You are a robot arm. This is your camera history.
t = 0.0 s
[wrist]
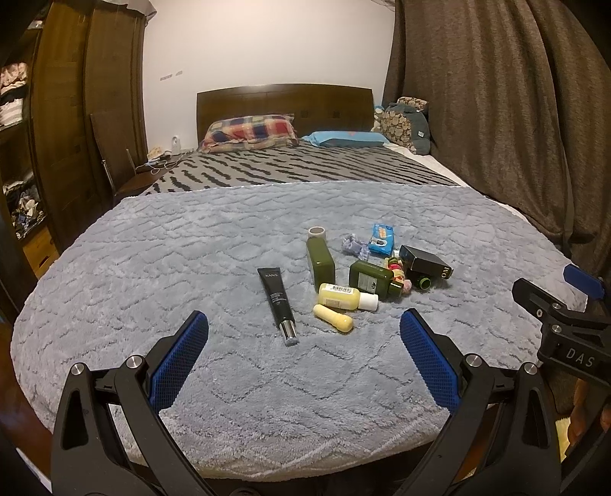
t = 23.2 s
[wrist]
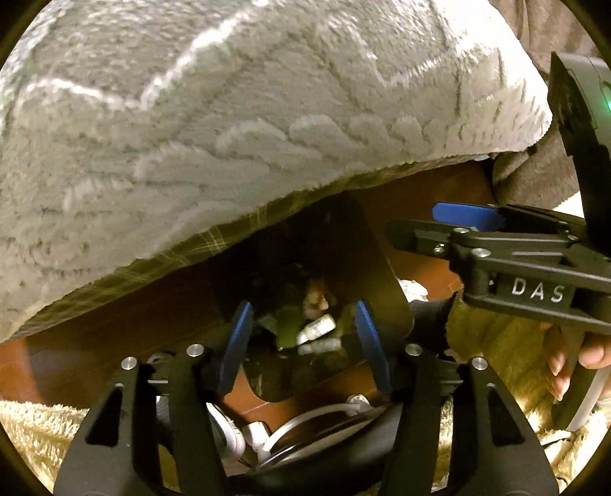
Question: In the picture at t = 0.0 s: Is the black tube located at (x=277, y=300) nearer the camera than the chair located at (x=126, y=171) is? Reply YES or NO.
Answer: YES

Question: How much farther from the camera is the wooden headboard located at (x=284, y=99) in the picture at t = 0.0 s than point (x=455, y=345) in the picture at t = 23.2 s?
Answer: 134.3 centimeters

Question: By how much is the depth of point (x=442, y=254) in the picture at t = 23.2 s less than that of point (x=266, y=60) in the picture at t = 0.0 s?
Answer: 136.7 centimeters

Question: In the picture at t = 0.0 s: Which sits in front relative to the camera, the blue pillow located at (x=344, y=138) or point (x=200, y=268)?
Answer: point (x=200, y=268)

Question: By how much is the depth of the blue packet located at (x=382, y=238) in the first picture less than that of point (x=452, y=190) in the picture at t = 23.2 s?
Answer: 20.9 centimeters

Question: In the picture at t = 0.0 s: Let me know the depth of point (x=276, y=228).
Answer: about 51.3 centimeters

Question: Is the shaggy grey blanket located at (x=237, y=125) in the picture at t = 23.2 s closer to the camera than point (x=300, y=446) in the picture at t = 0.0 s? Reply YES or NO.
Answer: YES

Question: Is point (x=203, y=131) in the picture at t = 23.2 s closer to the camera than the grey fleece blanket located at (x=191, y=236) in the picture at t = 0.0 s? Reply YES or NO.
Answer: YES

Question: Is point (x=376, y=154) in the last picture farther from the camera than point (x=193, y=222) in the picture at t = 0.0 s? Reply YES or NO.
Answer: NO

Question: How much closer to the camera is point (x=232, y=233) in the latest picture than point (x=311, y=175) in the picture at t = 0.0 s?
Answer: 70.3 centimeters

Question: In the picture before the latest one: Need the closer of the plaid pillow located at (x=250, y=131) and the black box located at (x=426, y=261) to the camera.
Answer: the black box

